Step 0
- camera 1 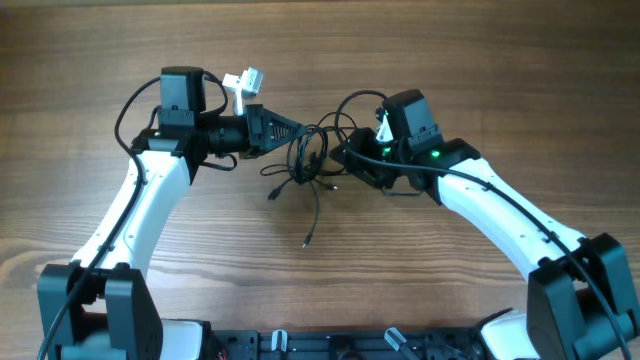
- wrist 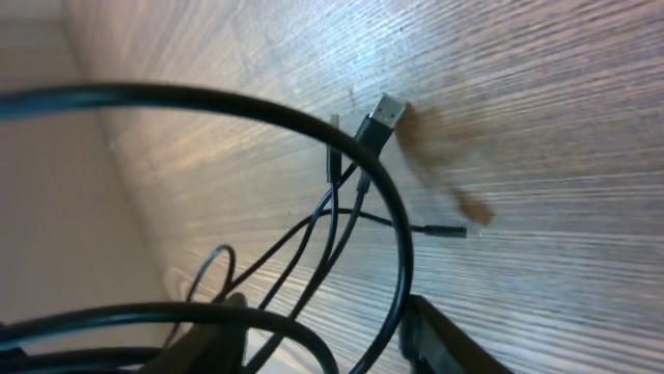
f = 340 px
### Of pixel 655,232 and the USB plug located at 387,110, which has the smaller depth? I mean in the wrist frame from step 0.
pixel 655,232

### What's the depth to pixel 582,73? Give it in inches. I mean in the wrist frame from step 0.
5.0 inches

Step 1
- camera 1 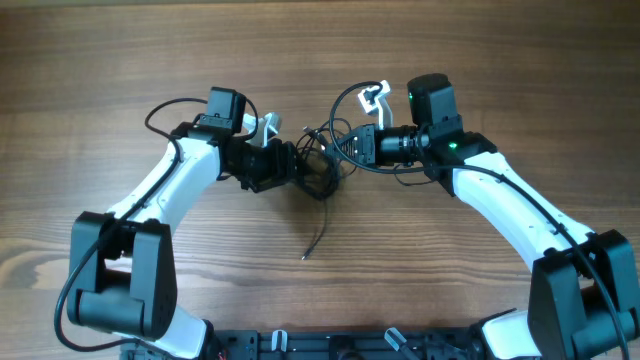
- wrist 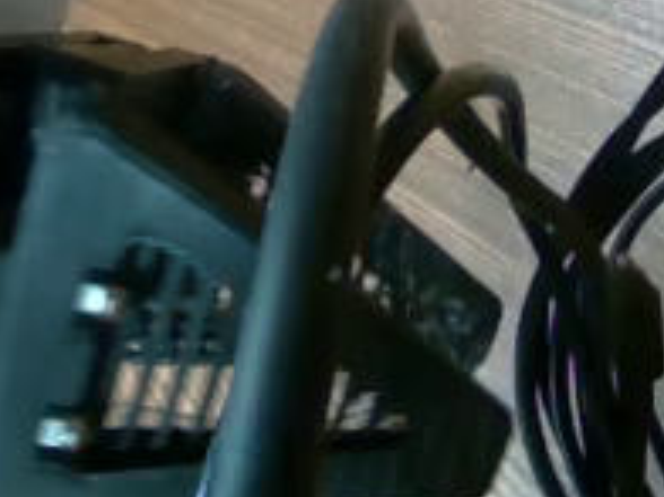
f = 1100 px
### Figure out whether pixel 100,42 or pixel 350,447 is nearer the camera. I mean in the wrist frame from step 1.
pixel 350,447

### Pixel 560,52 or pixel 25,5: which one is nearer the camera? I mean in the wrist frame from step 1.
pixel 25,5

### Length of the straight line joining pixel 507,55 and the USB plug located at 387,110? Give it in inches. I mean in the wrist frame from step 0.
2.5 inches

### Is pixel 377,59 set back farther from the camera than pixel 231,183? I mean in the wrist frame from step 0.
no

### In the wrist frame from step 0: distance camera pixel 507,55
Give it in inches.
5.6 inches

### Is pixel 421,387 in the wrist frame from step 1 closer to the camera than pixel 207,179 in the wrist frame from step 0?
yes

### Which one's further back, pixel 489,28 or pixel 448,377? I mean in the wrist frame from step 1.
pixel 489,28

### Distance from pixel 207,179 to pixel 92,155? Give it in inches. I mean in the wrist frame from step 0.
18.5 inches

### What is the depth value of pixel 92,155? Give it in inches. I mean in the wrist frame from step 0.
28.0 inches

